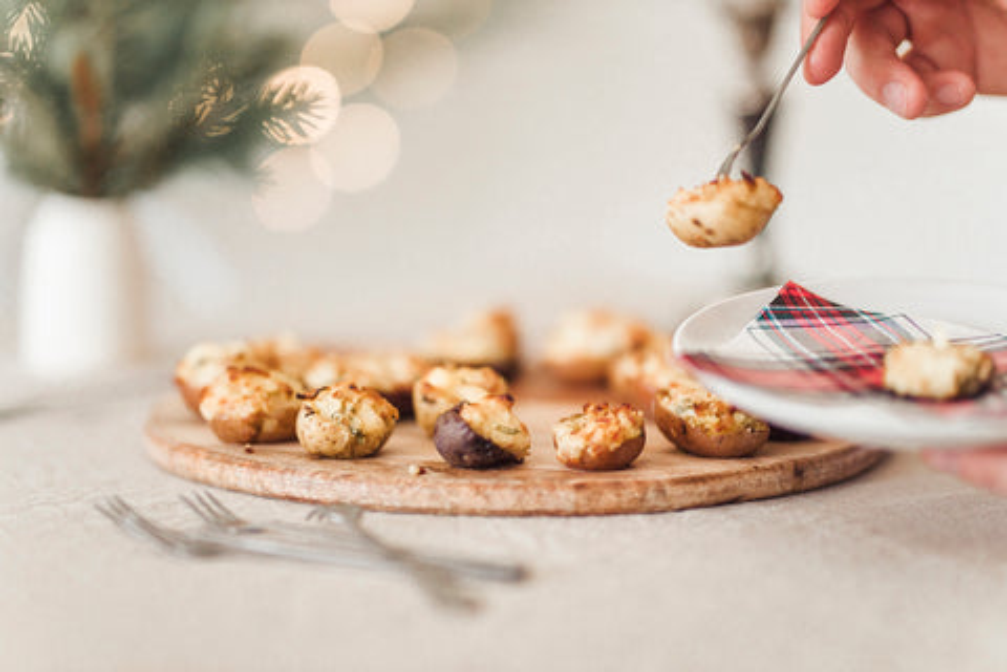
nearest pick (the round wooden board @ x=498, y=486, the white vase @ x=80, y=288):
round wooden board
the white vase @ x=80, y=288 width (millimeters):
96
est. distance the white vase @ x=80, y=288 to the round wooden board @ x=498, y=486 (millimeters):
529
